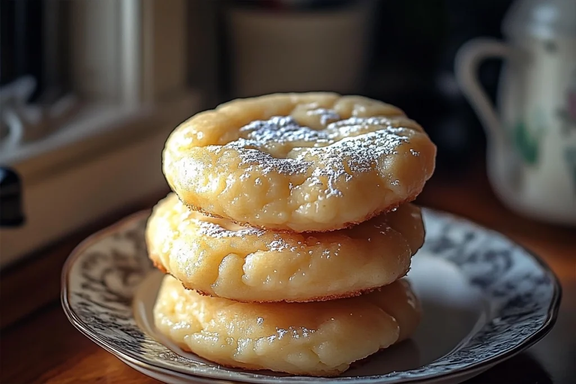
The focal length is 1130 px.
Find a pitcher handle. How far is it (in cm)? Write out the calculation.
Position in the image: (472, 81)
Edge pixels: (476, 39), (491, 134)
Apparent size = sqrt((491 - 476)**2 + (134 - 39)**2) = 96 px
Actual size ~ 4.1 cm
Distance from the camera = focal length * actual size / apparent size = 1130 * 4.1 / 96 = 48.3 cm
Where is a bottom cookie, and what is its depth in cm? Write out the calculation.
Position in the image: (287, 329)
Edge pixels: (156, 326), (414, 329)
Apparent size = sqrt((414 - 156)**2 + (329 - 326)**2) = 258 px
Actual size ~ 7.7 cm
Distance from the camera = focal length * actual size / apparent size = 1130 * 7.7 / 258 = 33.7 cm
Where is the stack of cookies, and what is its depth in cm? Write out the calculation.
Position in the image: (291, 231)
Edge pixels: (204, 357), (379, 102)
Apparent size = sqrt((379 - 204)**2 + (357 - 102)**2) = 309 px
Actual size ~ 9.1 cm
Distance from the camera = focal length * actual size / apparent size = 1130 * 9.1 / 309 = 33.3 cm
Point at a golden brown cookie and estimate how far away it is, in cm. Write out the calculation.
Position in the image: (282, 256)
Edge pixels: (148, 248), (410, 256)
Apparent size = sqrt((410 - 148)**2 + (256 - 248)**2) = 262 px
Actual size ~ 7.6 cm
Distance from the camera = focal length * actual size / apparent size = 1130 * 7.6 / 262 = 32.8 cm
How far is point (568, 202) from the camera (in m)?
0.465
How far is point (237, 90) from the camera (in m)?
0.554
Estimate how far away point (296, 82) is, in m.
0.540
